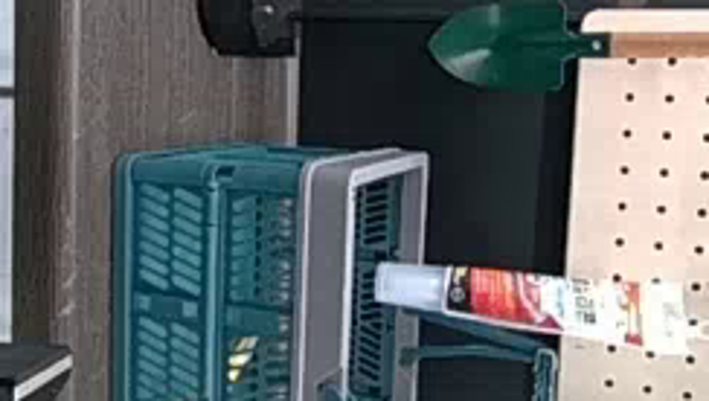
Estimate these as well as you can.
### Estimate the camera's range to the basket at pixel (268, 312).
[A] 0.228 m [B] 0.366 m
B

### Compute the depth of the tube at pixel (556, 306) in camera coordinates.
[A] 0.432 m [B] 0.925 m
A

### Can you see whether the point at (85, 181) or the point at (358, 47) is farther from the camera?
[A] the point at (358, 47) [B] the point at (85, 181)
A

### Distance between the tube at pixel (556, 306) and the basket at pixel (268, 312) please
[A] 0.198 m [B] 0.092 m
A

### Is the camera closer to the point at (248, 4) than to the point at (312, 318)?
[A] Yes [B] No
B

### How far off is the point at (85, 181) from the point at (634, 36)?
[A] 0.358 m [B] 0.785 m
A

### Range to the point at (608, 135)?
[A] 1.582 m [B] 0.501 m [C] 0.736 m [D] 1.079 m
B

### The point at (312, 27) is less than 2 m from camera, true?
[A] Yes [B] No
A

